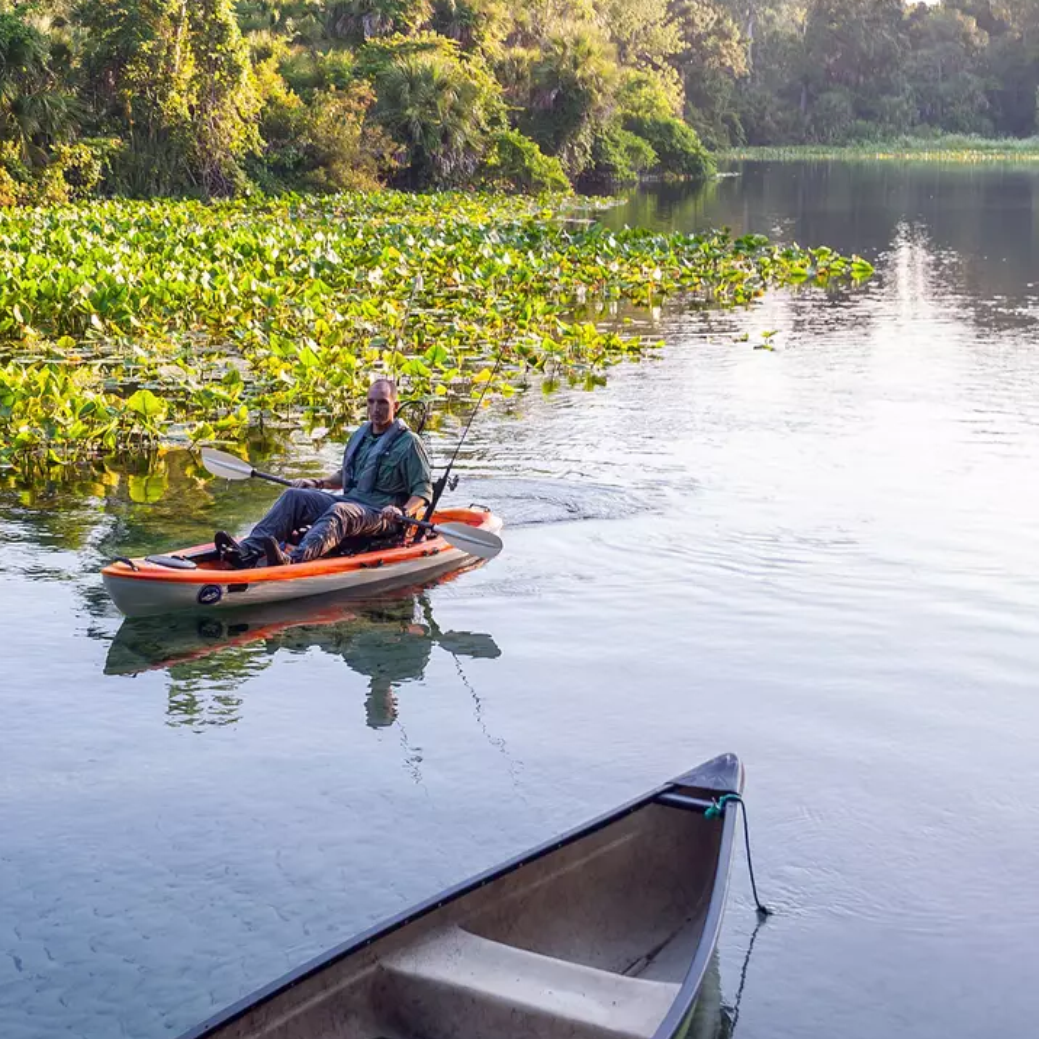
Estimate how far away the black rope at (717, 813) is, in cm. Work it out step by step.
Opposite edges: (712, 800), (772, 913)
Actual size: about 38.4 cm
Size in the image = sqrt((772 - 712)^2 + (913 - 800)^2) = 128 px
Focal length: about 1620 px
Depth = focal length * actual size / size in the image = 1620 * 38.4 / 128 = 486.0 cm
